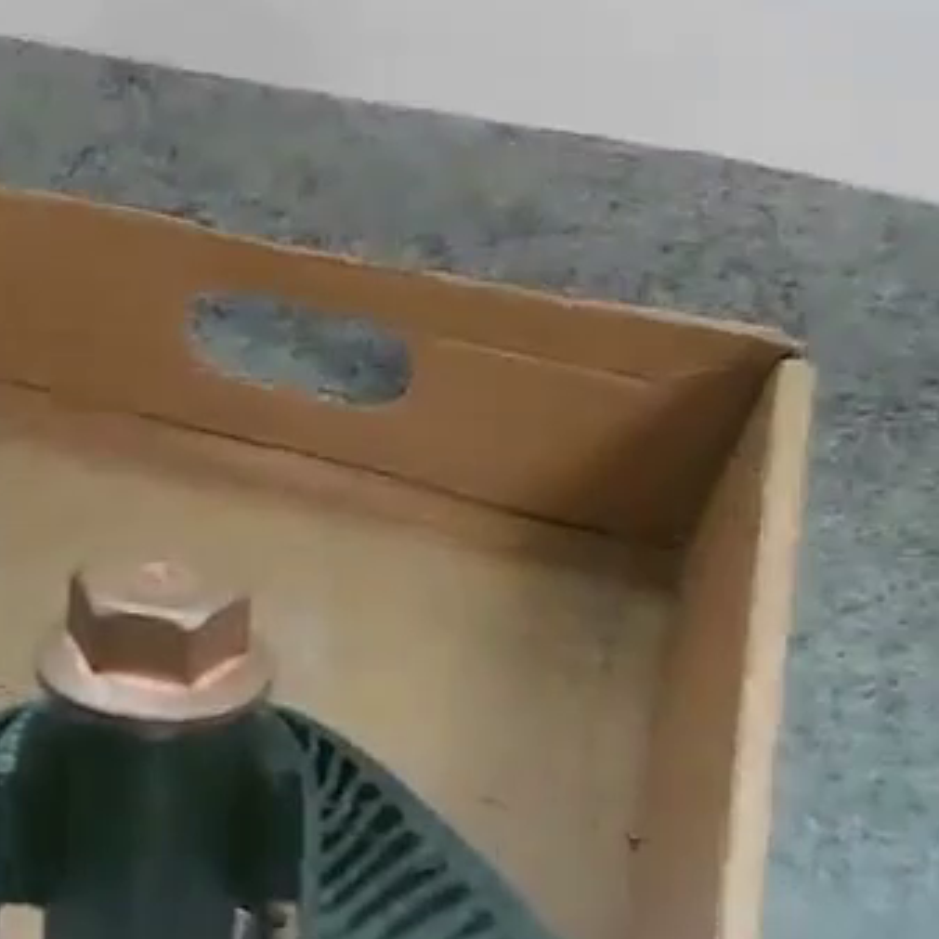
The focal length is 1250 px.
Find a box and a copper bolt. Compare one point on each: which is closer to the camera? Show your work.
Box: at (516, 569), depth ≈ 27.1 cm
Copper bolt: at (157, 647), depth ≈ 11.0 cm
Compare the depths: 11.0 < 27.1
Closer to the camera: copper bolt
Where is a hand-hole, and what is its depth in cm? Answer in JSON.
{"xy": [252, 335], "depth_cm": 31.8}
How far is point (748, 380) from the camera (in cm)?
23.1
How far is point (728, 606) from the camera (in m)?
0.210
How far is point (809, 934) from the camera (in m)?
0.223
